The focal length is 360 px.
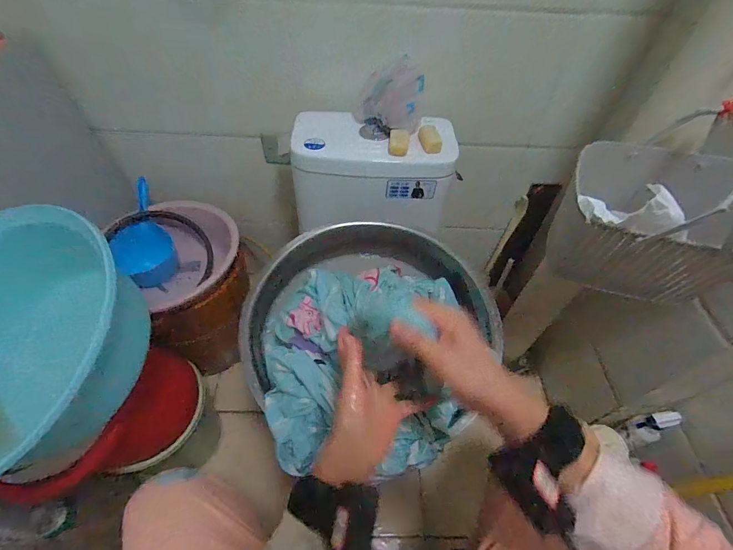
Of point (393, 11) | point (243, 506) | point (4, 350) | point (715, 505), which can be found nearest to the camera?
point (243, 506)

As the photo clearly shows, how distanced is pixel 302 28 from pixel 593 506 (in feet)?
3.567

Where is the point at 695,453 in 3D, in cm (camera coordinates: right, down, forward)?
(71.7, 39.0, 78.4)

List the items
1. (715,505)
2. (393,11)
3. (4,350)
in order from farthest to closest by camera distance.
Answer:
(393,11) > (715,505) > (4,350)

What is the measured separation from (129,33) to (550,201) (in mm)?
1194

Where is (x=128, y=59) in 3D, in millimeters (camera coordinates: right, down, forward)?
(-587, -530, 885)

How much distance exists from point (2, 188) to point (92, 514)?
28.35 inches

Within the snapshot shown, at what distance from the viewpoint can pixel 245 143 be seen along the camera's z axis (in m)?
1.116

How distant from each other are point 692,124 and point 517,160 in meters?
0.556

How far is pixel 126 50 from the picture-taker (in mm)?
872

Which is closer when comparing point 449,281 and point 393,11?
point 449,281

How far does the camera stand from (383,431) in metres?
0.385

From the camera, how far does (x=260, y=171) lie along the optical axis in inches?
46.19

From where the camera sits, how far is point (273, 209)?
1.244 m

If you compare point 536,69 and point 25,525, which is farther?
point 536,69

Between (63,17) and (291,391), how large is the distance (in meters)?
0.942

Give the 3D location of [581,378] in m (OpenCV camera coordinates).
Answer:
(0.645, 0.310, 1.079)

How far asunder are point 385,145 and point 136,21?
2.202ft

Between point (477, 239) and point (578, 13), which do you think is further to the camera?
point (477, 239)

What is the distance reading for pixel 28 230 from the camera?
676mm

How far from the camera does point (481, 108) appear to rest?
3.526 feet

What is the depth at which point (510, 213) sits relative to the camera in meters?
1.186

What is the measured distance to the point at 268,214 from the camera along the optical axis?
124.5cm
